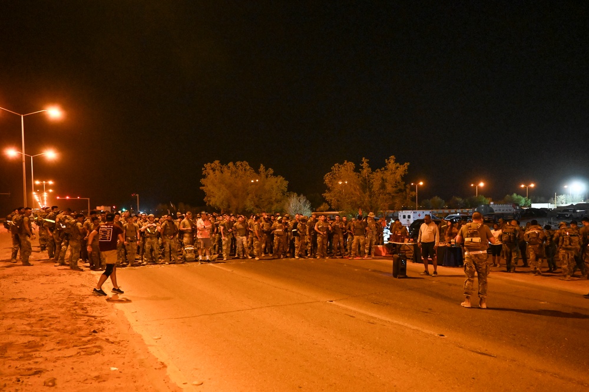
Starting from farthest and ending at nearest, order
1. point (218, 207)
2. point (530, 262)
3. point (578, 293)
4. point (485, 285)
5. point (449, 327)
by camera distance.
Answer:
point (218, 207), point (530, 262), point (578, 293), point (485, 285), point (449, 327)

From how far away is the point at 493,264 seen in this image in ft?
52.3

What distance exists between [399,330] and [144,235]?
12788mm

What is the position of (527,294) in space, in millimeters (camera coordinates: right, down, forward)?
(5707, 2410, 10477)

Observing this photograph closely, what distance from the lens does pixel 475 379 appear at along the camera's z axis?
514 centimetres

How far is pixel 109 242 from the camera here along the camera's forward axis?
9.91 metres

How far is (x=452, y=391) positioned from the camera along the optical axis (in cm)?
481

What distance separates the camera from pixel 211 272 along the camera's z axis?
1395cm

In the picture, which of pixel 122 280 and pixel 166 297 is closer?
pixel 166 297

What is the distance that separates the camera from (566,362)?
5785mm

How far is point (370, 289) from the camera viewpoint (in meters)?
11.0

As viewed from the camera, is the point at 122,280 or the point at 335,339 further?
the point at 122,280

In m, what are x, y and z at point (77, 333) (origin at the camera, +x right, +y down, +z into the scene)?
(-3.40, 2.15, 6.71)

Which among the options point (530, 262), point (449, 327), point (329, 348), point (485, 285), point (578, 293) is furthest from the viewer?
point (530, 262)

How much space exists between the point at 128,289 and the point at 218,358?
6092mm

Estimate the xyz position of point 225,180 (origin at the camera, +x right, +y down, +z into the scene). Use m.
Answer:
(-11.56, -2.66, 71.44)

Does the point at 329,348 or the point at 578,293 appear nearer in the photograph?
the point at 329,348

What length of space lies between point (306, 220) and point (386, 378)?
1436 cm

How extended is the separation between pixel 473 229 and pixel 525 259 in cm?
842

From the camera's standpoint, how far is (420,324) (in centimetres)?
757

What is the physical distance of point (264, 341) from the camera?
6621 mm

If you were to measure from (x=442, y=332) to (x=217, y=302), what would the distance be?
474 cm

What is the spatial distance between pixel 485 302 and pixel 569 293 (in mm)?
3503
